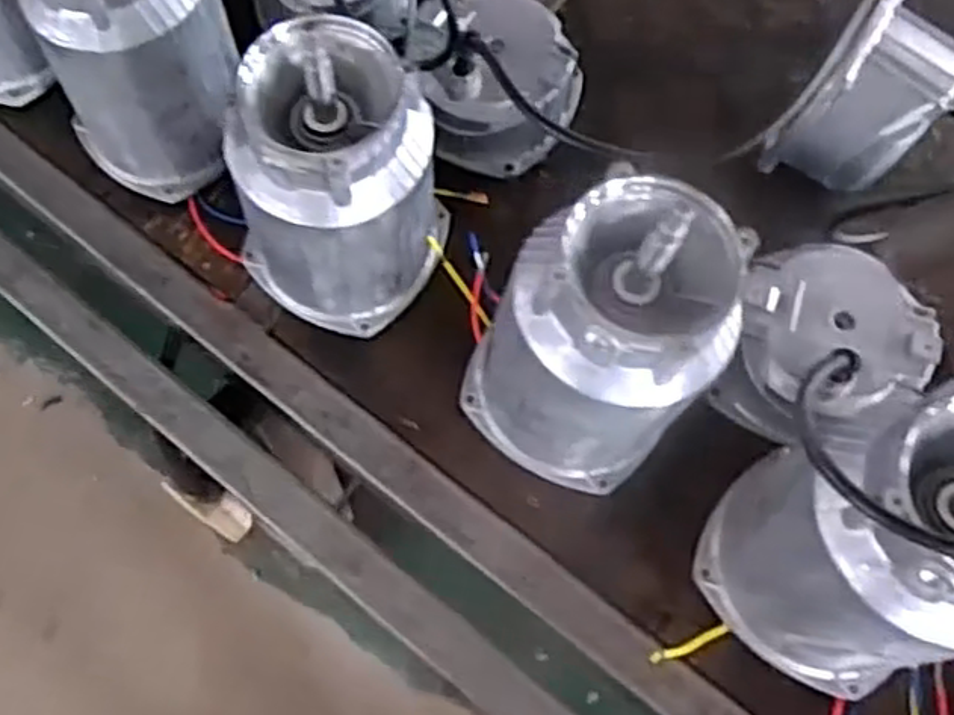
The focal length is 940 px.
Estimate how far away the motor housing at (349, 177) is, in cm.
59.0
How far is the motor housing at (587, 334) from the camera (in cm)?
54.9
